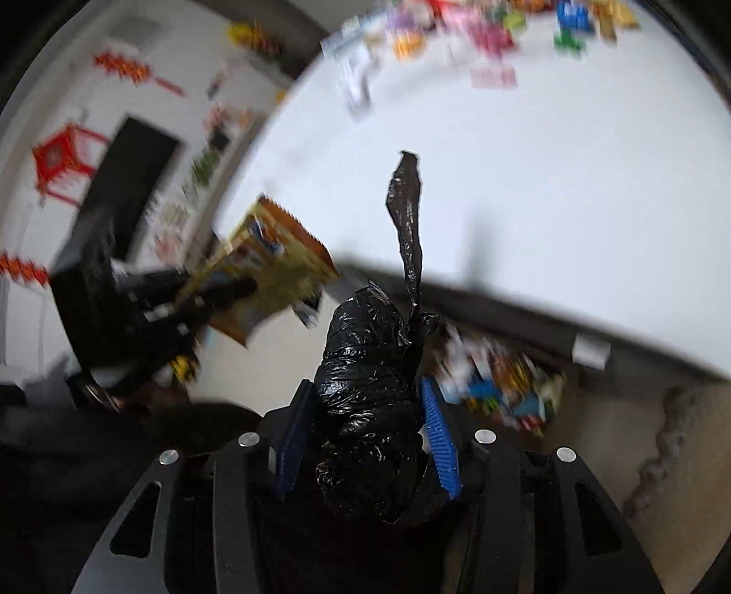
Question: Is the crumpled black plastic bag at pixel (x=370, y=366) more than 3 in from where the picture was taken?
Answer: yes

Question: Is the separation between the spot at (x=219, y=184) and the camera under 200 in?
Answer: yes

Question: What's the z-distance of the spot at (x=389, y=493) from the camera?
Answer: about 3.6 in

